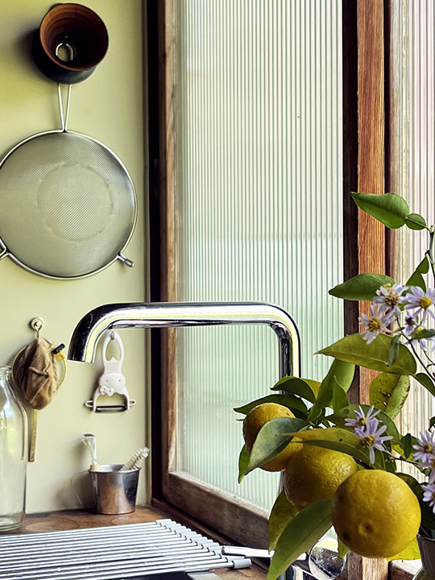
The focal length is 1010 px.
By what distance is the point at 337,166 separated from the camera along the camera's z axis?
1.36 metres

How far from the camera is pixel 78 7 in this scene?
195 centimetres

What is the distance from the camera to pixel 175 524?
1707 millimetres

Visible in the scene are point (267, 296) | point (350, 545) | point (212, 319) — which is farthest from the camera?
point (267, 296)

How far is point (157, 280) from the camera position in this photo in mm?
2022

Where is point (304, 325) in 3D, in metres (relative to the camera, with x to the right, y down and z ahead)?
(0.13, 0.05, 1.47)

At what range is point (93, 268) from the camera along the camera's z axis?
199 cm

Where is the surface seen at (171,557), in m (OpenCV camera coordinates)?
(-0.07, 0.39, 1.48)

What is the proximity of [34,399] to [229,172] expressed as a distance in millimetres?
555

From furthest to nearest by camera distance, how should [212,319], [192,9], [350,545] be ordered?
[192,9], [212,319], [350,545]

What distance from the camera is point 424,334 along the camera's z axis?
0.70 meters

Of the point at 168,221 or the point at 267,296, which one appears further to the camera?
the point at 168,221

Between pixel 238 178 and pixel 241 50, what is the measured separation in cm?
22

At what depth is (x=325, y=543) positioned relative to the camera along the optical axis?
1.21 m

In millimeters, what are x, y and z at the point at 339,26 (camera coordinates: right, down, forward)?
(165, -356, 1343)

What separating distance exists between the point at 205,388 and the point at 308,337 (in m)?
0.44

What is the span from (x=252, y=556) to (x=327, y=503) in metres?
0.76

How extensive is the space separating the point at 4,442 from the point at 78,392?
230mm

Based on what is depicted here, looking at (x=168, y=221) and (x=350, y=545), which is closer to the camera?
(x=350, y=545)

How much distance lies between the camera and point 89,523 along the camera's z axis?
6.09 ft

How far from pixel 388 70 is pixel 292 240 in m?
0.36

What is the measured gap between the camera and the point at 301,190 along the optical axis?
1.47 m

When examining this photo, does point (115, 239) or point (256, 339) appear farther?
point (115, 239)
